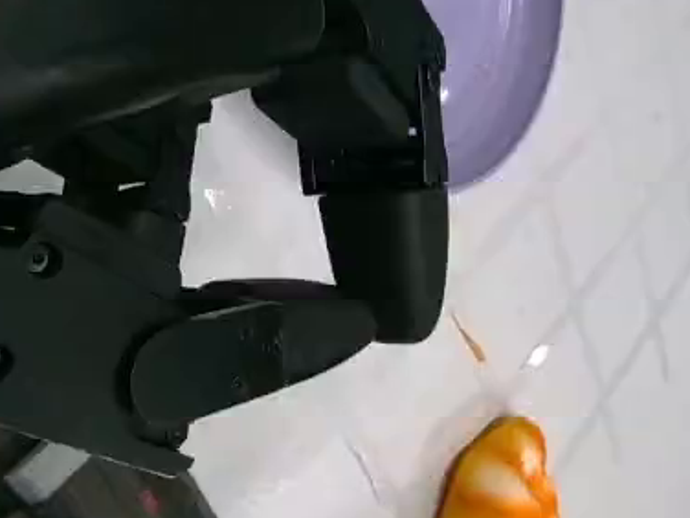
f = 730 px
1. depth of the spot at pixel (514, 72)
A. 0.37 m
B. 1.24 m
C. 0.68 m
A.
2. Looking at this photo, what's the depth of the spot at pixel (514, 59)?
A. 0.37 m
B. 0.79 m
A.
3. So how far away from us is the spot at pixel (533, 22) in this picture?
A. 0.20 m
B. 0.11 m
C. 0.37 m
C.
